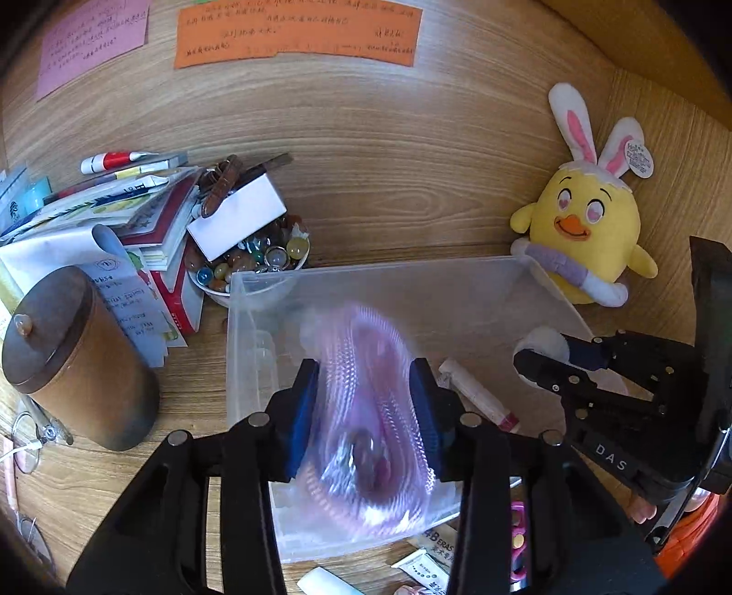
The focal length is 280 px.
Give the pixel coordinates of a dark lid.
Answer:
[68, 357]

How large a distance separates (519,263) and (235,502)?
0.264m

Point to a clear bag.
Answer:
(366, 403)

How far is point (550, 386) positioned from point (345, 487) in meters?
0.124

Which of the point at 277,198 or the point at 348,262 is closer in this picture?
the point at 277,198

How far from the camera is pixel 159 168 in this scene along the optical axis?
5.95 inches

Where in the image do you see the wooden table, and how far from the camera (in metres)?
[389,151], 0.251 metres

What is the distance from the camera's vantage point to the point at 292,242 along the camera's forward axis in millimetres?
225

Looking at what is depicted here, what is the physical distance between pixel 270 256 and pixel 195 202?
0.266 ft

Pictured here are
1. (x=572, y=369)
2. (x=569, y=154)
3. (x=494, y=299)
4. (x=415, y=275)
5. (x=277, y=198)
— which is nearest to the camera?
(x=572, y=369)

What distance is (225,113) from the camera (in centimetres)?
18.1

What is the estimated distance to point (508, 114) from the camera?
23.9cm

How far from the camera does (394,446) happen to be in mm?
114

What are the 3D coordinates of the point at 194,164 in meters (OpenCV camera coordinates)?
(-0.156, -0.121, 0.202)

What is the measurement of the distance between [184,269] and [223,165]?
87 millimetres

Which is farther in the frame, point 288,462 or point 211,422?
point 211,422

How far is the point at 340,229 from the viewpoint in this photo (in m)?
0.298

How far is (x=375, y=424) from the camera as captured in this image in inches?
4.69

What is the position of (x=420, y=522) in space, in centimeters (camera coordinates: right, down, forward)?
(2.4, 9.9, 9.3)

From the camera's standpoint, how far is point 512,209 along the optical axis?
0.345 meters
